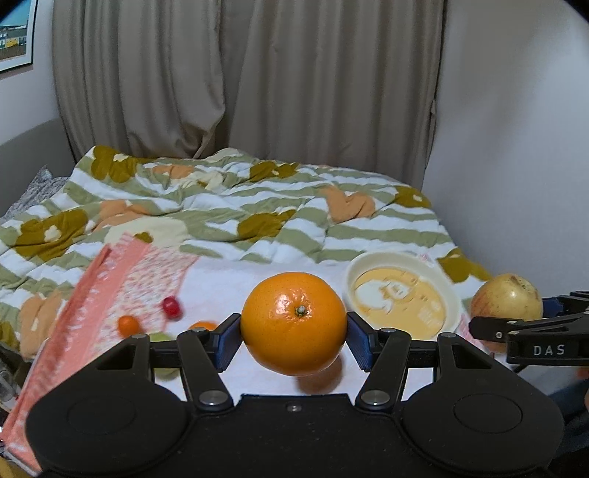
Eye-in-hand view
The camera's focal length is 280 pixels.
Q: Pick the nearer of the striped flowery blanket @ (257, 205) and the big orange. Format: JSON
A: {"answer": "big orange"}
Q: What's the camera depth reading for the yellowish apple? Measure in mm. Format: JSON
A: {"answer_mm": 165}
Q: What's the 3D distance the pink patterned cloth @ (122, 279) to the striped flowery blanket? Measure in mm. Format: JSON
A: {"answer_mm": 636}
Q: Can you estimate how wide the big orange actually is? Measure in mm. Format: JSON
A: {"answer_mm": 53}
